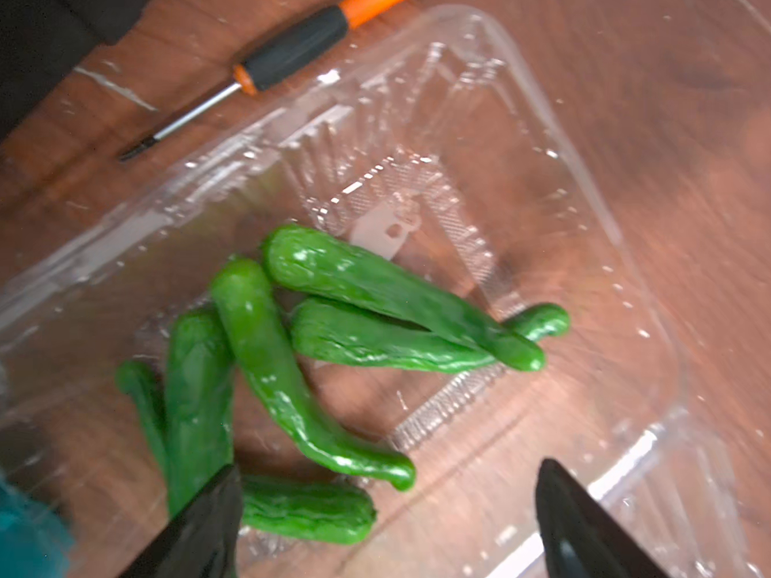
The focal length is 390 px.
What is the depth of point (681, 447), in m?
0.179
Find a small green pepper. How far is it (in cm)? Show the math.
Location: (326, 442)
Endpoints: (216, 277), (370, 476)
Size in the image = √((370 − 216)² + (476 − 277)²) = 252 px
True size ≈ 8.6 cm
Distance from the camera = focal length × true size / size in the image = 390 × 8.6 / 252 = 13.3 cm
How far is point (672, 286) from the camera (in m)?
0.179
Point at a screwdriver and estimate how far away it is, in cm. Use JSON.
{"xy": [299, 45], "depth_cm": 14.5}
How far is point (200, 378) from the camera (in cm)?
12.4
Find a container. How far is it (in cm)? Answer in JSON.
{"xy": [418, 155], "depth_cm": 16.2}
